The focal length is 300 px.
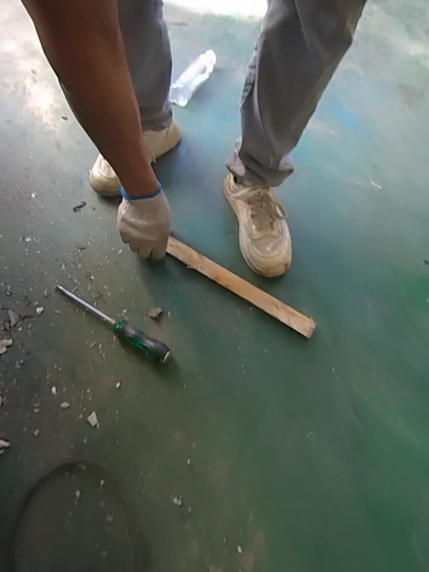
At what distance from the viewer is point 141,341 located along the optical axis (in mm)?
530

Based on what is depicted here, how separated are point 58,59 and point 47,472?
554mm

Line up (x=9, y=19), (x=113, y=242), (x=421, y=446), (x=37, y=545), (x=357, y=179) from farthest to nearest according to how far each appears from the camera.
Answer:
1. (x=9, y=19)
2. (x=357, y=179)
3. (x=113, y=242)
4. (x=421, y=446)
5. (x=37, y=545)

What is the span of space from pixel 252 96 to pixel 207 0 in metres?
2.271

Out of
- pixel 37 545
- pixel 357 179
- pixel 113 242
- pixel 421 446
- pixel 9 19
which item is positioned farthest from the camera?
pixel 9 19

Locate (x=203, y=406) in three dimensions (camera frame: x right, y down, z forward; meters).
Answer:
(-0.019, 0.205, 0.508)

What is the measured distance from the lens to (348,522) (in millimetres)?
445

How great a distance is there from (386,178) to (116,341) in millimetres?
732

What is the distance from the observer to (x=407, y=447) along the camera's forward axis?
1.616 ft

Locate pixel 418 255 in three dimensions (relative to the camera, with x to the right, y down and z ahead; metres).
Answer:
(0.440, -0.065, 0.645)

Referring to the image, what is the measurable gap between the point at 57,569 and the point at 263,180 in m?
0.682

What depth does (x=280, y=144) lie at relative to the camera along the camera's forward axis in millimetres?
509

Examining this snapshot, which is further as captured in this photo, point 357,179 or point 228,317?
point 357,179

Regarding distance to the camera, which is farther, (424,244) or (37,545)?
(424,244)

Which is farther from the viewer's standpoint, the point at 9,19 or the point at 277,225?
the point at 9,19

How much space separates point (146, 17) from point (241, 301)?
45.4 cm

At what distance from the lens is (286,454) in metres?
0.483

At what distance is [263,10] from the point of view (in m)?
2.105

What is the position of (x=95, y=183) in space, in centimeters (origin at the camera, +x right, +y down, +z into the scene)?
(-26.4, -22.9, 66.5)

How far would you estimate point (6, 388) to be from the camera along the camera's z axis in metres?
0.519

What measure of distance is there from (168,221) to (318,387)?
1.327 ft

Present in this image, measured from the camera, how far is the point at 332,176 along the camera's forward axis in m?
0.736

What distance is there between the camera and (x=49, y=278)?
0.607 metres
